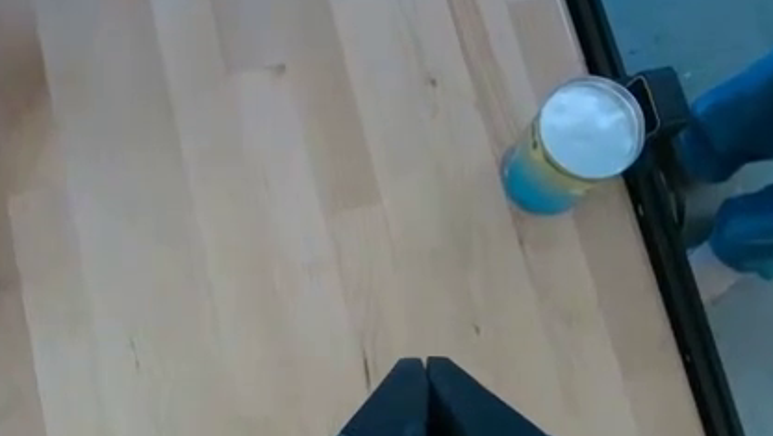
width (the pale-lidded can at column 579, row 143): 6 cm
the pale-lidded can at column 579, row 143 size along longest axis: 11 cm
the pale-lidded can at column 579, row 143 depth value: 37 cm
